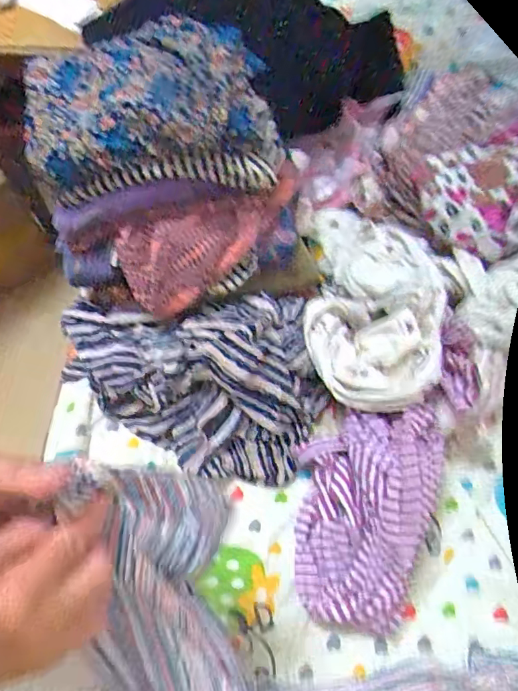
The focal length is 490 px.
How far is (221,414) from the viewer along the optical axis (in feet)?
1.782

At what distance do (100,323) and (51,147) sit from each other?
19.8cm

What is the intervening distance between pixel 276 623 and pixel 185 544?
0.770ft

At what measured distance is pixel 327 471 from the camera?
51.6 cm

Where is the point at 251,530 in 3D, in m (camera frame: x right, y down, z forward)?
(-0.008, 0.202, 0.535)

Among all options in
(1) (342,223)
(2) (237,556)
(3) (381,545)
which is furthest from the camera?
(1) (342,223)

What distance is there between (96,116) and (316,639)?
56.4cm

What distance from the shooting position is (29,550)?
0.270 meters

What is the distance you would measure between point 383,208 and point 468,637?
0.492 metres

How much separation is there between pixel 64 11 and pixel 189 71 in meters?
0.391

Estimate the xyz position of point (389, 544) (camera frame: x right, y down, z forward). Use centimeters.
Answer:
(12.5, 19.0, 46.7)

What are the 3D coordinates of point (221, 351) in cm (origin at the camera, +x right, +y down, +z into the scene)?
(-4.1, 0.6, 53.3)

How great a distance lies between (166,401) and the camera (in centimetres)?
55.6

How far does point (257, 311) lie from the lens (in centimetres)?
55.8

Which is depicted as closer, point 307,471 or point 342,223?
point 307,471

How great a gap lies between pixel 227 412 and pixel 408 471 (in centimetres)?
19.8

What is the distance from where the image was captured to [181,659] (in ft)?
1.158

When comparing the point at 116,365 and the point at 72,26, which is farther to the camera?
the point at 72,26

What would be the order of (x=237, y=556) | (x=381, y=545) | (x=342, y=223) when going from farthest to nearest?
(x=342, y=223) > (x=237, y=556) > (x=381, y=545)

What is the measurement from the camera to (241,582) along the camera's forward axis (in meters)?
0.518

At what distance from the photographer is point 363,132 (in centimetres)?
69.1

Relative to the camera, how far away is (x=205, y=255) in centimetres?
53.5

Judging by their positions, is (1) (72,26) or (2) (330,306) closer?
(2) (330,306)
